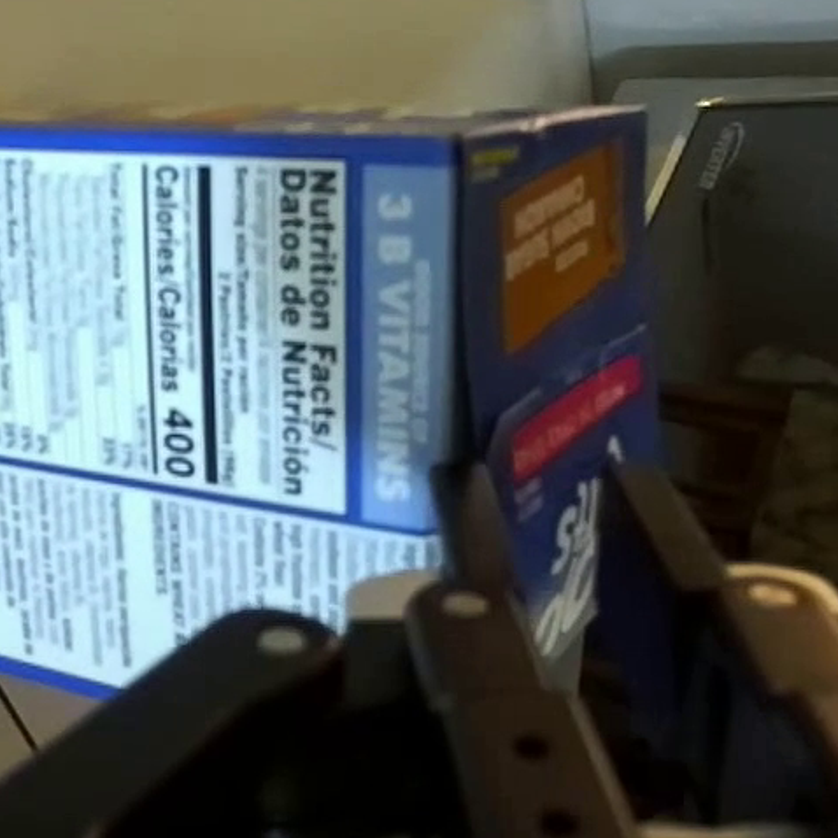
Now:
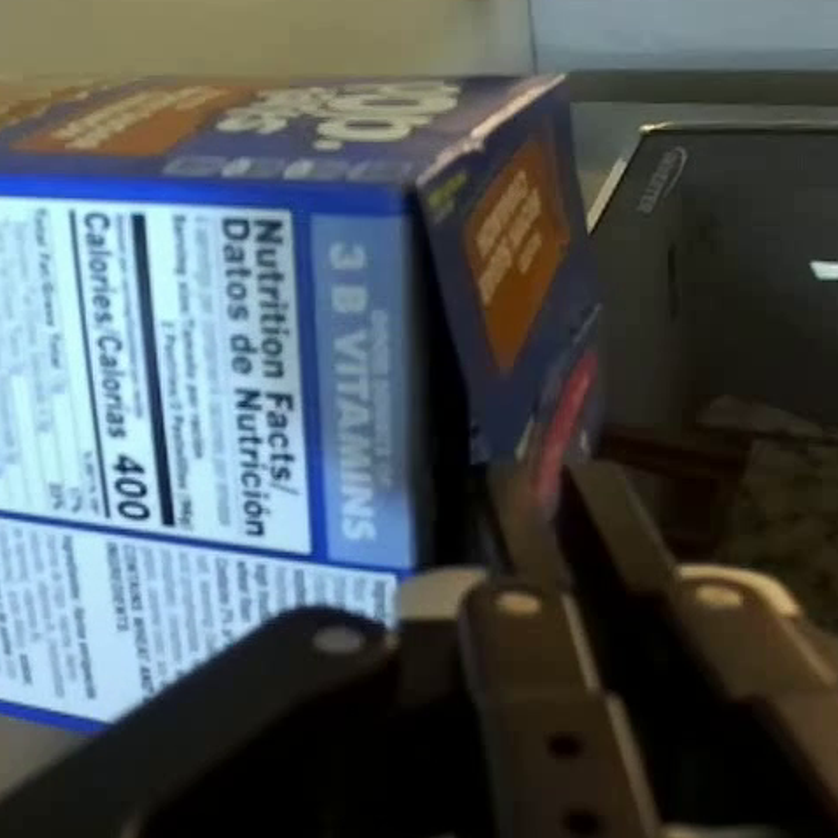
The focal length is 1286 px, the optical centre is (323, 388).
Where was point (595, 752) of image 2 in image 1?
on the gripper
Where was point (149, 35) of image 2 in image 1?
[239, 37]
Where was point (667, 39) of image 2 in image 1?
[718, 13]
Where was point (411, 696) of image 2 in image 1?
on the gripper
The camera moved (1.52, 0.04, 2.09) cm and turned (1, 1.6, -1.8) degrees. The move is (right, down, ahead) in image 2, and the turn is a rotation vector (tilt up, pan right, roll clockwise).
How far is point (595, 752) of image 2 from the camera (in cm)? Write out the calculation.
In image 1: it moves with the camera, so can't triangulate
Estimated depth ≈ 9.7 cm
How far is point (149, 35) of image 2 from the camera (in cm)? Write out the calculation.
In image 1: (239, 37)
Lens distortion: small
Without the rotation = (239, 37) rotated by (-1, -1.6, 1.8) degrees = (214, 57)
Disparity in x = 214 − 149 = 65 px
Pixels from centre = 214 − 323 = -109 px
Depth = (focal length × move right − pixels from centre × move ahead) / disparity = (1286 × 1.52 − (-109) × 2.09) / 65 = (1954.72 − (-227.81)) / 65 = 2182.53 / 65 = 33.6 cm
